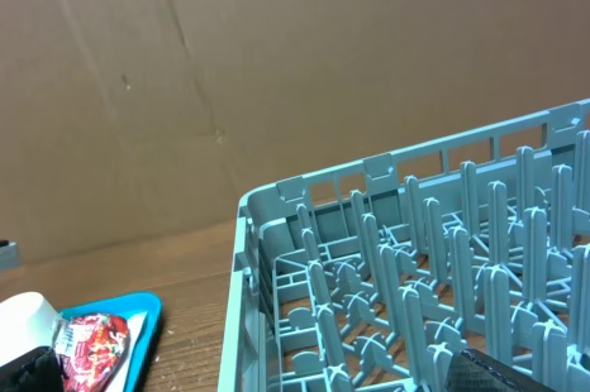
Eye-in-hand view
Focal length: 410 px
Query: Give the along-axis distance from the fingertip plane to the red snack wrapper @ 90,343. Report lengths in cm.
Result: I'd say 23.3 centimeters.
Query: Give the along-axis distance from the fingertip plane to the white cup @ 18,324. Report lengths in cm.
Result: I'd say 22.8 centimeters.
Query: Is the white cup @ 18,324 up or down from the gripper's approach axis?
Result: To aim directly at the white cup @ 18,324, the end effector must shift, in its own frame, down.
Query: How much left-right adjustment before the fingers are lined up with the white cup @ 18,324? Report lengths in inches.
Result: My estimate is 8.6 inches left.
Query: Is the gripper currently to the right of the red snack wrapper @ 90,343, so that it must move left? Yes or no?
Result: Yes
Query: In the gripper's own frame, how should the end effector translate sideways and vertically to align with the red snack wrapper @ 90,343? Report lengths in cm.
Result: Move the gripper 15.8 centimeters left and 19.8 centimeters down.
